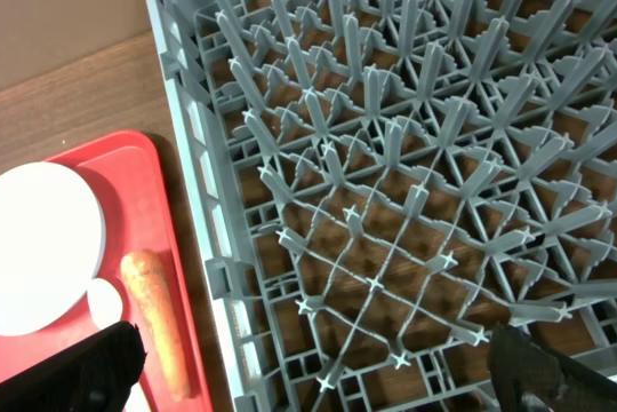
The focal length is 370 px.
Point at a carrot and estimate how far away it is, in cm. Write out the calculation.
Location: (142, 268)
Edge pixels: (134, 252), (189, 383)
Size in the image = √((189 - 134)² + (383 - 252)²) = 142 px
Actual size ≈ 13.2 cm
Distance = focal length × actual size / size in the image = 370 × 13.2 / 142 = 34.4 cm
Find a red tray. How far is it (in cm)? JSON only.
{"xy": [114, 161], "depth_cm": 41.9}
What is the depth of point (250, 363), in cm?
26.8
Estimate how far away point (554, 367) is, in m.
0.070
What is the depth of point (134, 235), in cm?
39.3
